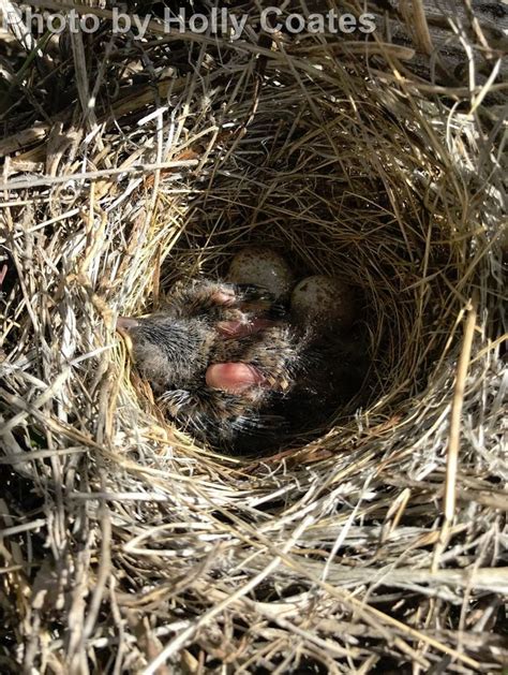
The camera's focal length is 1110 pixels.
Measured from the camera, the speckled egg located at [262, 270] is 30.5 centimetres away.
